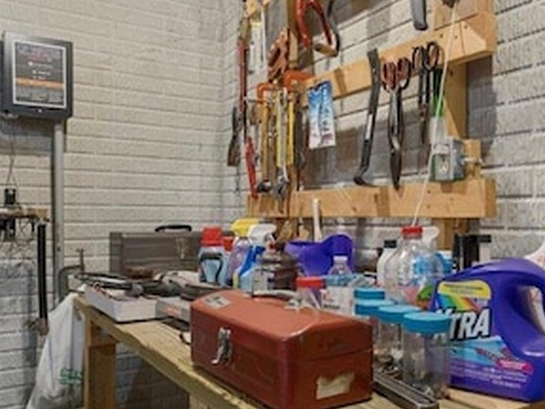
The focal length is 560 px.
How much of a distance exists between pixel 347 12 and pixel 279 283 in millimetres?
938

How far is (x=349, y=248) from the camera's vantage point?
1.56 metres

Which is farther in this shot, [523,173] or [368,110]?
[368,110]

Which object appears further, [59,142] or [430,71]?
[59,142]

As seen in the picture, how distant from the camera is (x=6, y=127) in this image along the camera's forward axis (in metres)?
2.31

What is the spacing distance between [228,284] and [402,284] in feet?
2.09

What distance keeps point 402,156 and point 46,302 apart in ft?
5.01

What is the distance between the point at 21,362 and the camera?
7.64 ft

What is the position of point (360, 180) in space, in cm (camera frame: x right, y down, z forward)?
(26, -7, 157)

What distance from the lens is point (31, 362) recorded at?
2.34 m

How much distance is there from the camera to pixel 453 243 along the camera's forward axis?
128 cm

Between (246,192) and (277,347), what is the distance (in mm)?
1679

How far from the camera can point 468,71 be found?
4.41 feet

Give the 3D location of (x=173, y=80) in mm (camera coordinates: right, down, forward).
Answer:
(-435, -560, 2601)

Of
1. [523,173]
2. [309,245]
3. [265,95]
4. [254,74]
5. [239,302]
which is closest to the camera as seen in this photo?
[239,302]

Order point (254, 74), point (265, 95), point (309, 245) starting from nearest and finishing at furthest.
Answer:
point (309, 245)
point (265, 95)
point (254, 74)

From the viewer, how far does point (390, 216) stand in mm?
1484

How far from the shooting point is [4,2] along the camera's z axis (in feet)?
7.54

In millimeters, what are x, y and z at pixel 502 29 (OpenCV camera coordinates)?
(538, -408, 1248)

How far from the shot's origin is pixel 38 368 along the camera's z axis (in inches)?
83.7

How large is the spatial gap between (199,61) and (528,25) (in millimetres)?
1738

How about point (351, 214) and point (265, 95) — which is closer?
point (351, 214)

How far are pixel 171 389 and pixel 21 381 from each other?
596 millimetres
